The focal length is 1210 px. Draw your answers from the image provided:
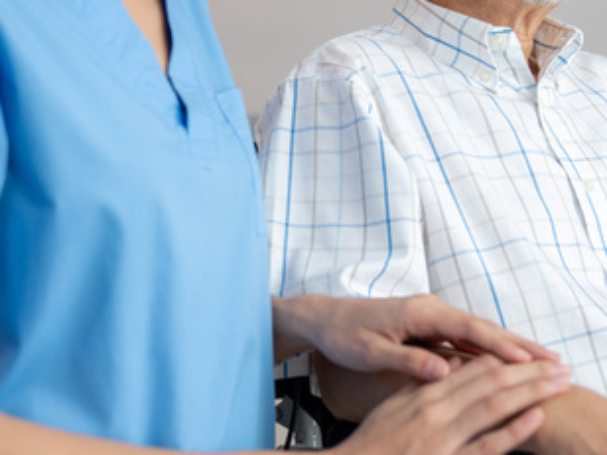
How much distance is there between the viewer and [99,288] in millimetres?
770

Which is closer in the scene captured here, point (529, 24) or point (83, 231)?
point (83, 231)

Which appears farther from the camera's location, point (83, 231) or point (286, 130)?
point (286, 130)

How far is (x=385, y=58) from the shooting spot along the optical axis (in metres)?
1.40

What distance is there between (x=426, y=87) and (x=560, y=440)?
2.08ft

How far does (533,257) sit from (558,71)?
0.38 metres

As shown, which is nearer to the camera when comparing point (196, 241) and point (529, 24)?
point (196, 241)

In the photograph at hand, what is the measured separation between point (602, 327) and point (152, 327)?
575 mm

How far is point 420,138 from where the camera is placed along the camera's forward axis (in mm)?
1321

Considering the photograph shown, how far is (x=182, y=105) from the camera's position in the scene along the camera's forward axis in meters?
0.86

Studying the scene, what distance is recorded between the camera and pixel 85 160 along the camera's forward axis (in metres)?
0.75

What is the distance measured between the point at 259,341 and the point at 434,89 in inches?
21.7

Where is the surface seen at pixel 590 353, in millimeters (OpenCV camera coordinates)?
(288, 127, 1209)

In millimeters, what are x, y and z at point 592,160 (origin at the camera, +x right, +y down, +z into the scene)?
(341, -79, 1413)

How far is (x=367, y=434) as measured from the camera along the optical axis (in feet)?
2.62

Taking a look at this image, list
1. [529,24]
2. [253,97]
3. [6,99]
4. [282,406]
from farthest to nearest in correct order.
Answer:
[253,97] > [529,24] > [282,406] > [6,99]

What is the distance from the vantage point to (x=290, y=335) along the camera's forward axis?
1042mm

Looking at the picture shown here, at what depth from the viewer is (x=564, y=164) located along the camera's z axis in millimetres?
1372

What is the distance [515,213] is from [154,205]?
60 cm

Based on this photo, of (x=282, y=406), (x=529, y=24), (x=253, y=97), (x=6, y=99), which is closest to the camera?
(x=6, y=99)

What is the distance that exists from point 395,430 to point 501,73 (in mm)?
765

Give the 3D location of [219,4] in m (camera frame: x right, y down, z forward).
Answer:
(-0.21, -0.56, 3.06)

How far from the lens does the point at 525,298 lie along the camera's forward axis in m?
1.22
